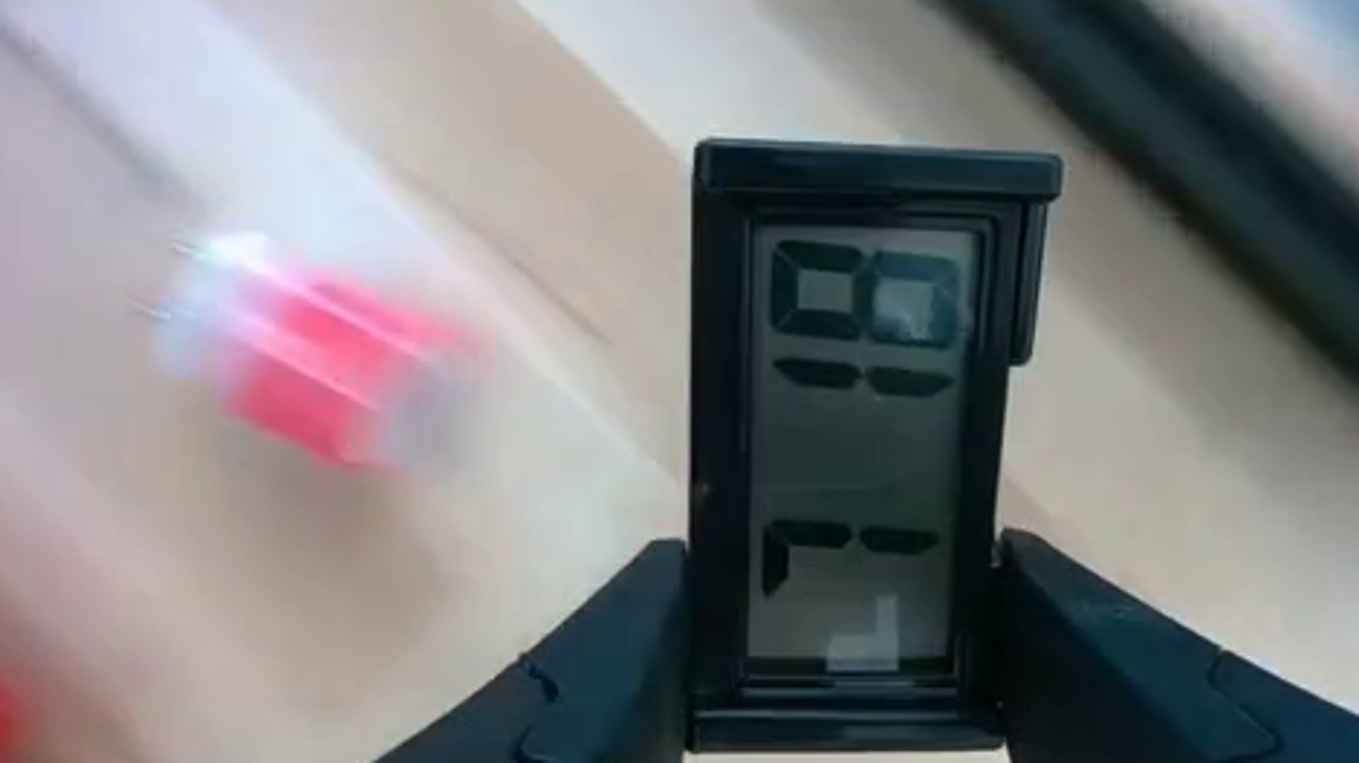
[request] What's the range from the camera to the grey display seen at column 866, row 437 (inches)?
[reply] 3.8
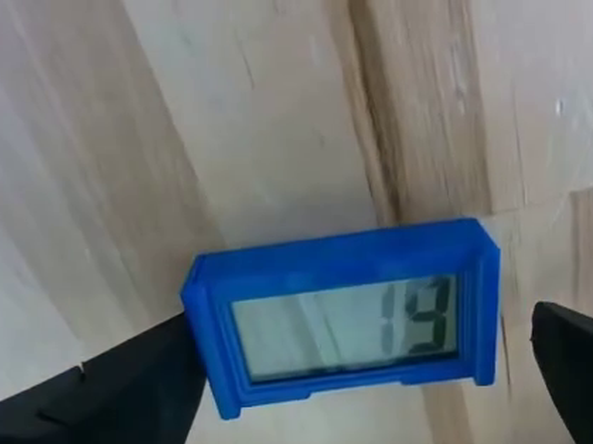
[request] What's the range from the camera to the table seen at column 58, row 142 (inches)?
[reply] 3.7
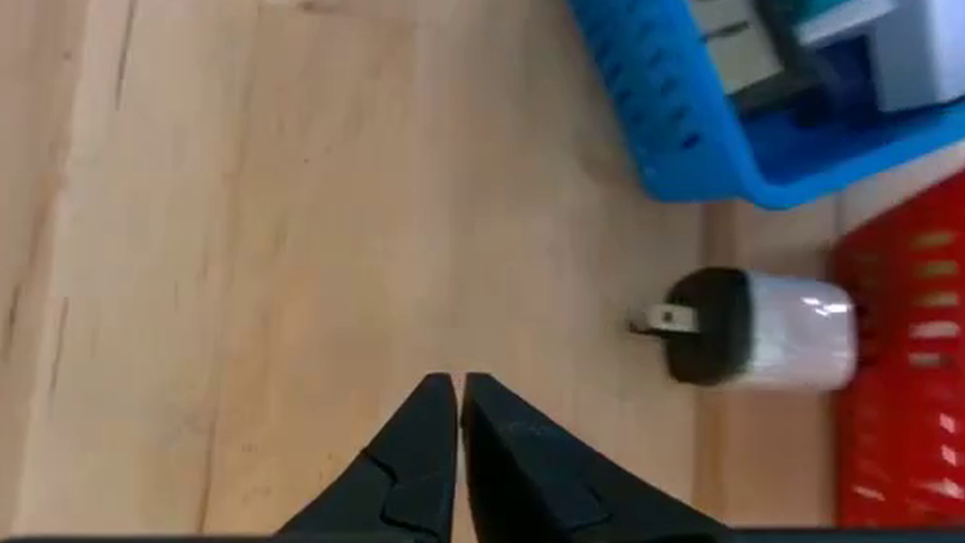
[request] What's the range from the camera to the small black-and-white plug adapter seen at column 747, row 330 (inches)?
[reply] 6.2
